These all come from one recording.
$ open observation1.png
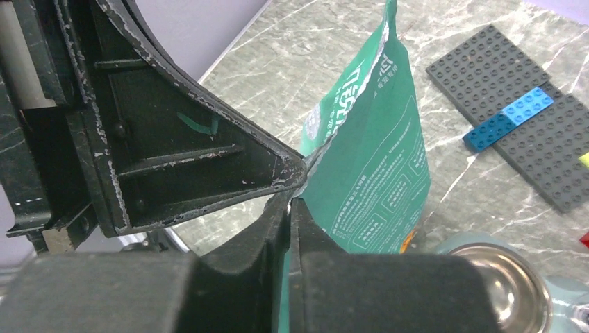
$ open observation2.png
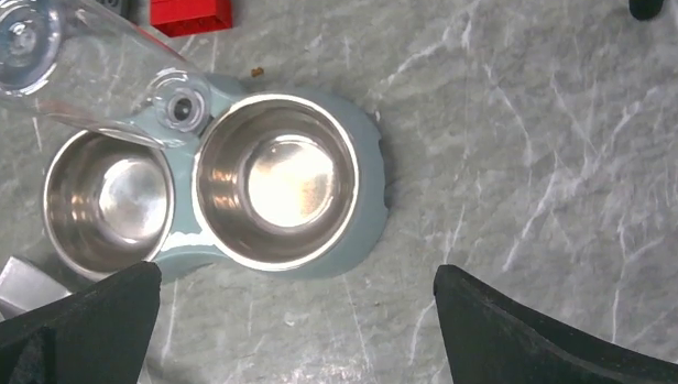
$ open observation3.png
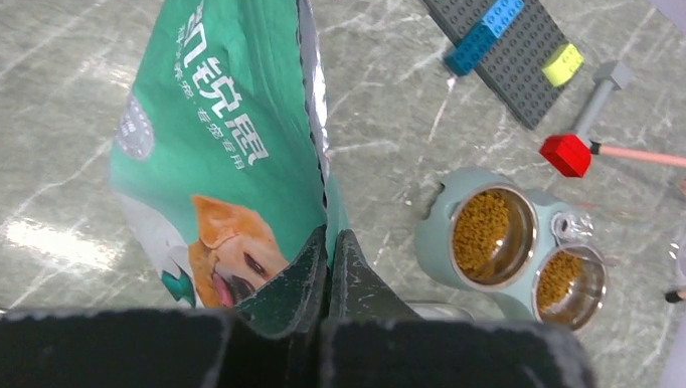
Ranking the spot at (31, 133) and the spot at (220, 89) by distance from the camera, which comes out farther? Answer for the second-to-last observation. the spot at (31, 133)
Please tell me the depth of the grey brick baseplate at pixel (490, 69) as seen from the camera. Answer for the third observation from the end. roughly 475 millimetres
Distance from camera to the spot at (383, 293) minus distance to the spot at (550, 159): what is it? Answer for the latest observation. roughly -510 millimetres
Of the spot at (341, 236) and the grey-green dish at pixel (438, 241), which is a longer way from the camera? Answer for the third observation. the grey-green dish at pixel (438, 241)
